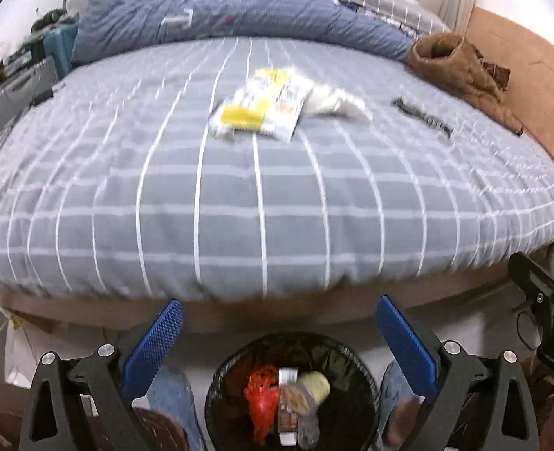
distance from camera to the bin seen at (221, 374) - 31.2 centimetres
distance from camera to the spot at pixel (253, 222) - 17.5 centimetres
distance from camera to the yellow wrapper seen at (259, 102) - 23.1 centimetres
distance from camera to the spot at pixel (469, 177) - 23.7 centimetres
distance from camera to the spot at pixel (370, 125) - 27.3 centimetres
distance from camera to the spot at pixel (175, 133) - 21.7 centimetres
